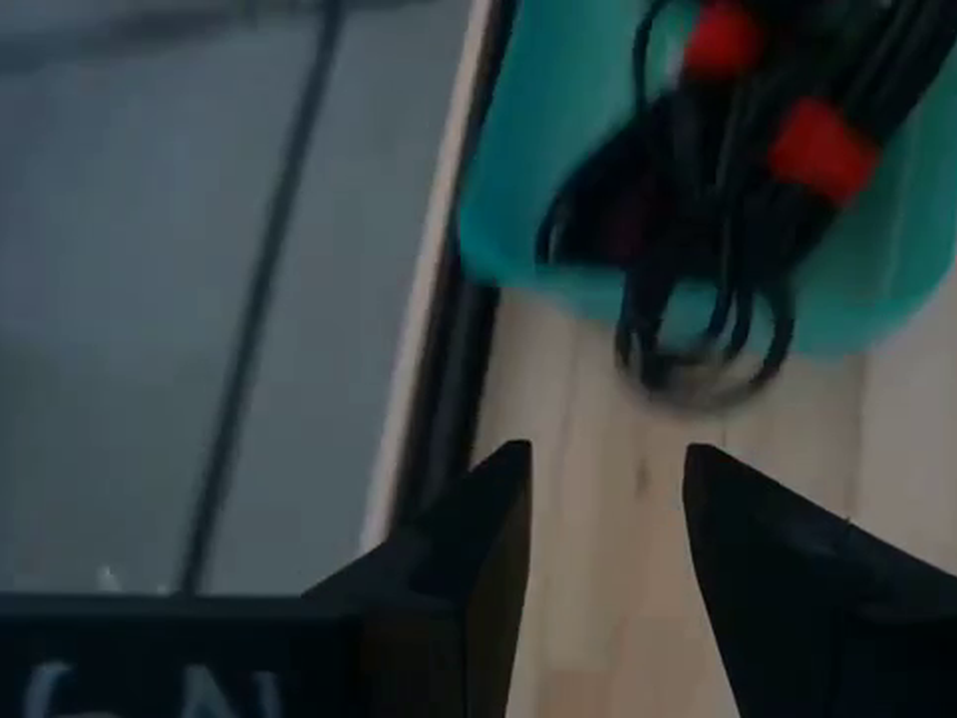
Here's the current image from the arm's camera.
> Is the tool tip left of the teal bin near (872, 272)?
yes
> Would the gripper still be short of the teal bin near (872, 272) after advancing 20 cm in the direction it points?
no
